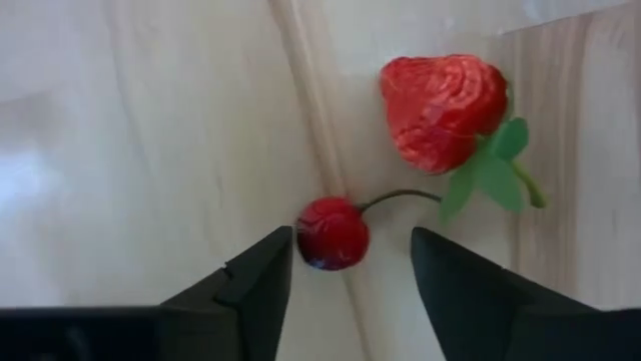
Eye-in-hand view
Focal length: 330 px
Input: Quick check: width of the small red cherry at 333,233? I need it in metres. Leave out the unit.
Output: 0.02
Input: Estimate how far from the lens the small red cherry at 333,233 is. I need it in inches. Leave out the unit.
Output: 4
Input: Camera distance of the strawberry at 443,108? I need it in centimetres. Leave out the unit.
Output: 8
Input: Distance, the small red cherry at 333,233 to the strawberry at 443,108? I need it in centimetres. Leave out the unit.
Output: 4
